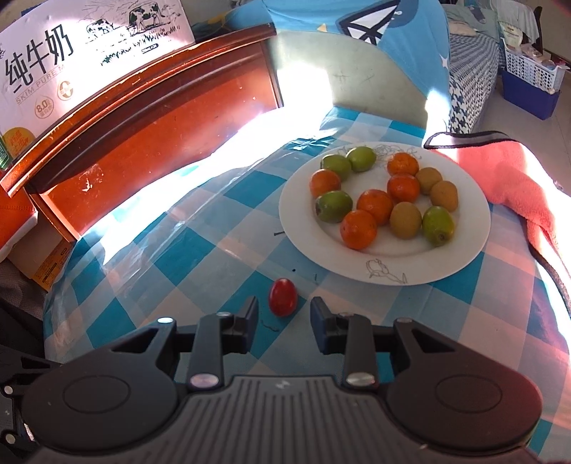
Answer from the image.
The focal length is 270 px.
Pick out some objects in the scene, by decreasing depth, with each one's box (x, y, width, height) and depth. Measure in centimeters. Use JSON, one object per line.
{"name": "green fruit", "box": [347, 146, 30, 26], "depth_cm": 26.8}
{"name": "green fruit", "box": [320, 154, 32, 27], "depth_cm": 25.8}
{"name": "orange tangerine", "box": [309, 169, 32, 29], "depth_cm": 24.2}
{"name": "brown kiwi", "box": [415, 167, 28, 28], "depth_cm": 22.0}
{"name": "green fruit", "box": [315, 191, 38, 32], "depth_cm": 22.0}
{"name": "orange tangerine", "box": [356, 189, 38, 37], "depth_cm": 20.8}
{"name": "brown kiwi", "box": [430, 181, 29, 31], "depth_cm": 20.2}
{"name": "orange tangerine", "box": [340, 210, 37, 40], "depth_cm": 19.6}
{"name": "brown kiwi", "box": [389, 202, 33, 37], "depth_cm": 19.3}
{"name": "white oval plate", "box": [279, 142, 212, 144], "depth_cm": 18.8}
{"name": "red cherry tomato", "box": [269, 278, 29, 39], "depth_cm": 18.5}
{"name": "green fruit", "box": [422, 206, 33, 41], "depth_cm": 17.8}

